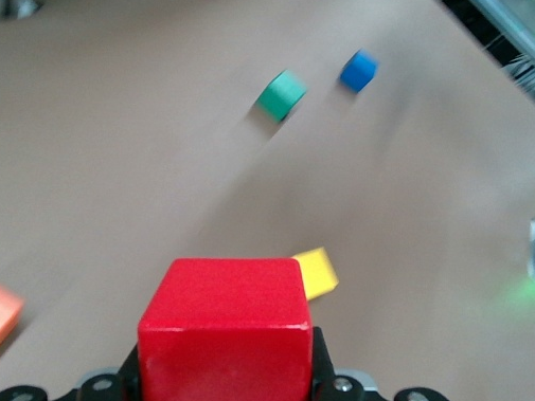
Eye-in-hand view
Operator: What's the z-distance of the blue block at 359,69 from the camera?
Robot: 77.1 cm.
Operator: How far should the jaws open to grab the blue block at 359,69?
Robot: 6.7 cm.
